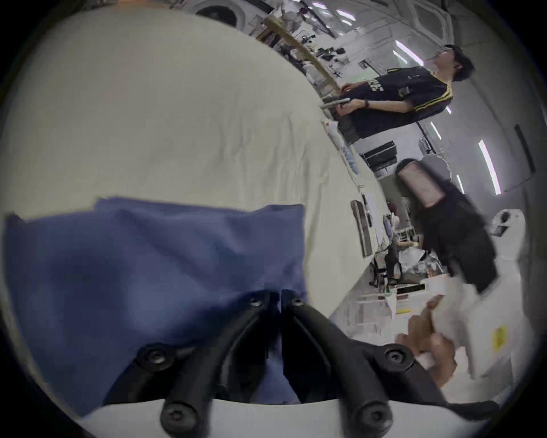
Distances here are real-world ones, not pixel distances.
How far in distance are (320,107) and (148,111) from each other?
73.2cm

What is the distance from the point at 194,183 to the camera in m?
0.135

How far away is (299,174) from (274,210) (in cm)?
10.9

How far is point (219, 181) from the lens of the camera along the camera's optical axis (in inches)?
6.14

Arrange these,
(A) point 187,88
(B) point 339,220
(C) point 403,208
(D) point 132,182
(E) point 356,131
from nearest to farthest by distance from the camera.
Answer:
(D) point 132,182 → (A) point 187,88 → (B) point 339,220 → (E) point 356,131 → (C) point 403,208

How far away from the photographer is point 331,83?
133.8 cm

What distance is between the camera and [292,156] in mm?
268

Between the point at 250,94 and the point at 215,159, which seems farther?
the point at 250,94

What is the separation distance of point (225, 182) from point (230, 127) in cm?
8.6

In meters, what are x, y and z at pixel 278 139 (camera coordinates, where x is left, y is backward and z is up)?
(-0.009, -0.254, 0.136)

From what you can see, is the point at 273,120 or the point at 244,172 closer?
the point at 244,172

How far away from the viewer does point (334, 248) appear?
0.925 ft

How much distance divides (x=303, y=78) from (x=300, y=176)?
0.927m

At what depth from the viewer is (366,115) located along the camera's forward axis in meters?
0.631

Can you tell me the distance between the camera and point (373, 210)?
1.929ft

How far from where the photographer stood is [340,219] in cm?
33.3

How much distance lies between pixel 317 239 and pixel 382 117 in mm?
803

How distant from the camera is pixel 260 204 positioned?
0.614ft

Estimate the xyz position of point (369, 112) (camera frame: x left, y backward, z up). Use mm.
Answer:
(-487, -613, 545)

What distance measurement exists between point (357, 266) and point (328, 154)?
301 millimetres

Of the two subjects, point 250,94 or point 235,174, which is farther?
point 250,94

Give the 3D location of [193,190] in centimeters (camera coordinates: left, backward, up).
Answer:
(7.2, -13.3, 2.6)

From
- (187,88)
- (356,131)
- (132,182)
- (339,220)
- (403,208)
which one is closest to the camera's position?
(132,182)
